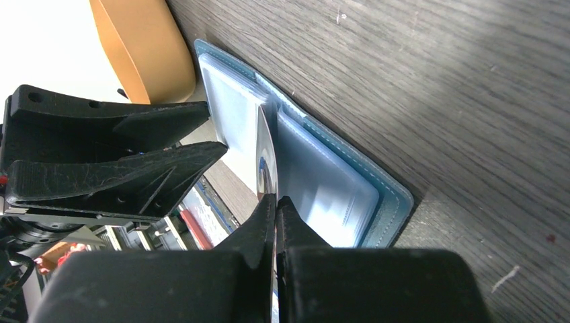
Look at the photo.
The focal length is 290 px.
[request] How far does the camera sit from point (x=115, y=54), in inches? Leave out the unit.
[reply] 12.6
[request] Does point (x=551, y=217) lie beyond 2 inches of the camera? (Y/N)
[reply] Y.
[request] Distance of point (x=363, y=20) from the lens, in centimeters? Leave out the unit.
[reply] 8.7
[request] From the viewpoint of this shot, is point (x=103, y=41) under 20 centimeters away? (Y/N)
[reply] N.
